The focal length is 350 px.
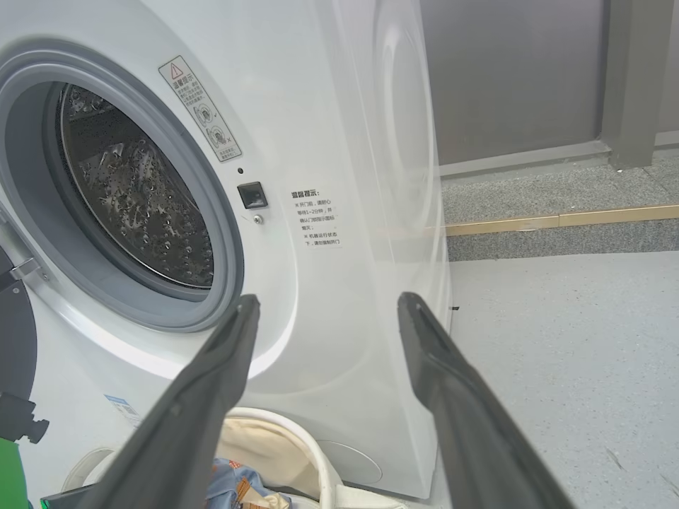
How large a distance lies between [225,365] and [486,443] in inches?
2.18

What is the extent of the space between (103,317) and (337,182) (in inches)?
18.02

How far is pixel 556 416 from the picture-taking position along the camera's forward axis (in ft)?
1.803

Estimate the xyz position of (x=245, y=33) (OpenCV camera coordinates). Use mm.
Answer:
(-59, -138, 211)

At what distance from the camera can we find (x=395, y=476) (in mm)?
438

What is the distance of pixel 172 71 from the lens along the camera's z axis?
257 millimetres

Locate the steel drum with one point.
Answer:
(140, 205)

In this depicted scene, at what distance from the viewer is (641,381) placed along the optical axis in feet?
1.842

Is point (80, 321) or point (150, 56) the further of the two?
point (80, 321)

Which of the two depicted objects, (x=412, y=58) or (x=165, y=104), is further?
(x=412, y=58)

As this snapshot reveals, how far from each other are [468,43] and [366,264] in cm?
95.3

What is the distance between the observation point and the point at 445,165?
1130 millimetres

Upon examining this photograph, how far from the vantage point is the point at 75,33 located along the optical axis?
0.265 m

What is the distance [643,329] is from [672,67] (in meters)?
0.672

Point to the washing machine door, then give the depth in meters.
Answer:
[12, 340], 0.440 meters

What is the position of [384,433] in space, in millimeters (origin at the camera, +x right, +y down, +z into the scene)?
(50, 203, 394)

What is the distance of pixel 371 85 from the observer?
11.05 inches

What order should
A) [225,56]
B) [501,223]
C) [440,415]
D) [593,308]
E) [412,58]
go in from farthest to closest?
1. [501,223]
2. [593,308]
3. [412,58]
4. [225,56]
5. [440,415]

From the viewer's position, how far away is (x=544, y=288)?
80.6cm
